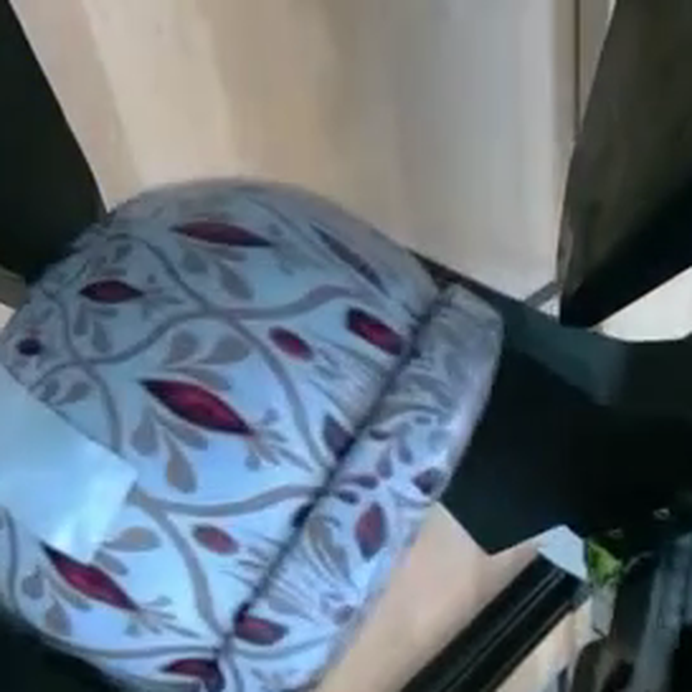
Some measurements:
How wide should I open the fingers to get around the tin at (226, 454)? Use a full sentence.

To fit around the tin at (226, 454), the fingers should spread 1.6 inches.

